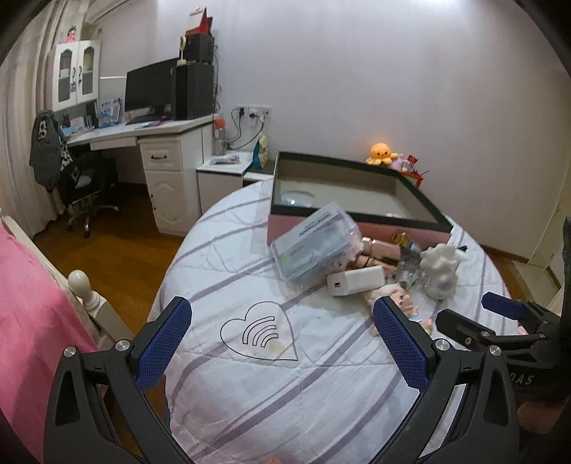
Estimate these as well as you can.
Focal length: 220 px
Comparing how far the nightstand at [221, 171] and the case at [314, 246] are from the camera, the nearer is the case.
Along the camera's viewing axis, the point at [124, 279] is 102.2 centimetres out.
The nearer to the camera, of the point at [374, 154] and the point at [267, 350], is the point at [267, 350].
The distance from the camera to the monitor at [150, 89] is 112.7 centimetres.
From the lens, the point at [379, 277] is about 20.7 centimetres away.
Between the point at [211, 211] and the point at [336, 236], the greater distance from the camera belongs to the point at [211, 211].
